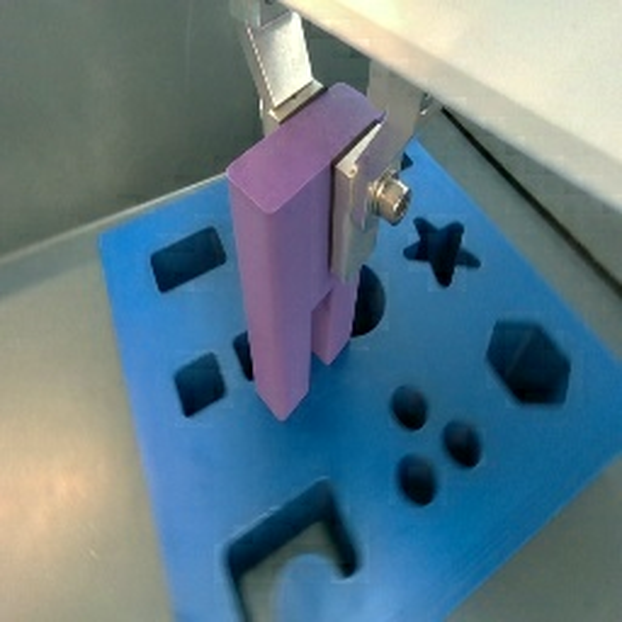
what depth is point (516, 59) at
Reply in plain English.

I'd estimate 2.5 inches.

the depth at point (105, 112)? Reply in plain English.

Around 11.5 inches.

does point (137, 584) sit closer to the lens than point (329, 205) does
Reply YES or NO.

NO

